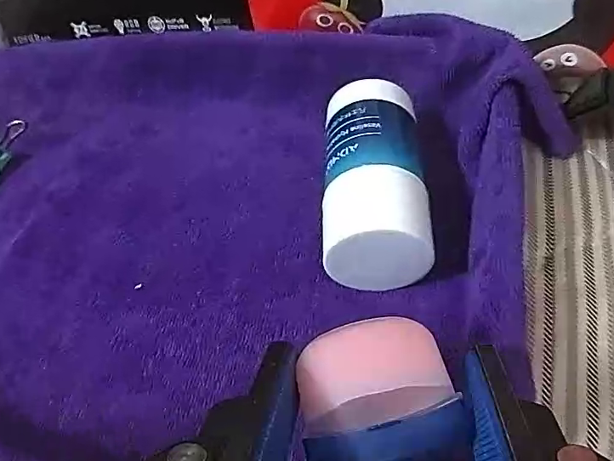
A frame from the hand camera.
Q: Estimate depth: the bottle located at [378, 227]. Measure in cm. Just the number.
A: 15.5
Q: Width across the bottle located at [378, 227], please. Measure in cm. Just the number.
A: 3.3
